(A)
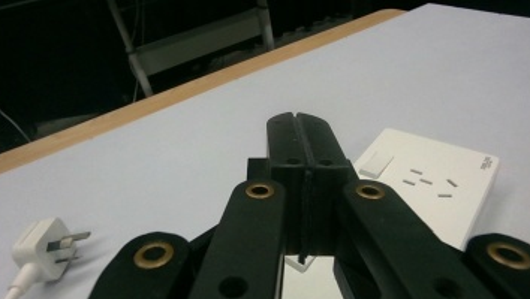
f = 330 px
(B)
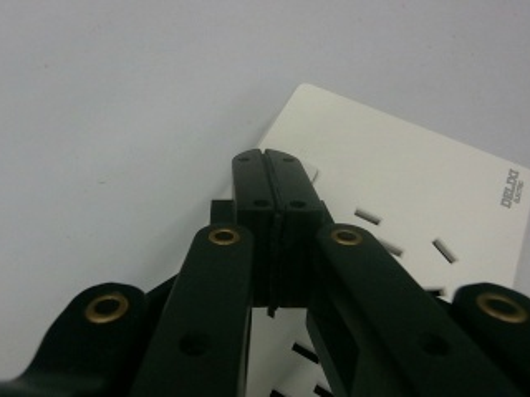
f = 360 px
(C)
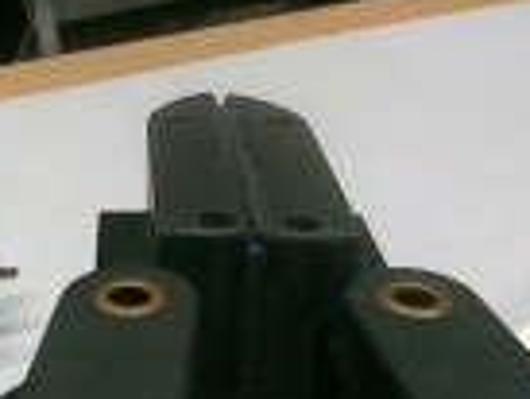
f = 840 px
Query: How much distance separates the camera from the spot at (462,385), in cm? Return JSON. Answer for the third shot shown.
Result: {"answer_cm": 6.8}
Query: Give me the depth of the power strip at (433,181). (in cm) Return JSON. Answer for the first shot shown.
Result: {"answer_cm": 21.8}
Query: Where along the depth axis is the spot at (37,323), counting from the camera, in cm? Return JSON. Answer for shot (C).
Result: {"answer_cm": 28.8}
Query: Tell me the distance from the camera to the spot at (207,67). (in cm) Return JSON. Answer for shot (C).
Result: {"answer_cm": 48.0}
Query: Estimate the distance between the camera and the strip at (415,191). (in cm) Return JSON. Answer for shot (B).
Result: {"answer_cm": 11.9}
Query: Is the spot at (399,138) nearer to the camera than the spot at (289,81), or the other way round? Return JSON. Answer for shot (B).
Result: {"answer": "spot at (399,138)"}
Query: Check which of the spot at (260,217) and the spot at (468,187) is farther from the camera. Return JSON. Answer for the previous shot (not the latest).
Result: {"answer": "spot at (468,187)"}
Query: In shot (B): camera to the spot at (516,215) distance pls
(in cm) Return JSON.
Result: {"answer_cm": 11.6}
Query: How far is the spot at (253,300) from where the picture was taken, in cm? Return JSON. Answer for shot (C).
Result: {"answer_cm": 8.8}
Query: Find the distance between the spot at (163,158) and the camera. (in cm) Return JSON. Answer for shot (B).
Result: {"answer_cm": 15.1}
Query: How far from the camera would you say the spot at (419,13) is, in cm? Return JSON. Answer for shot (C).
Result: {"answer_cm": 60.5}
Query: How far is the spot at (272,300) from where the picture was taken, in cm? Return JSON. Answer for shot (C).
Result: {"answer_cm": 8.7}
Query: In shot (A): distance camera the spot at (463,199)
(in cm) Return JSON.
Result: {"answer_cm": 20.2}
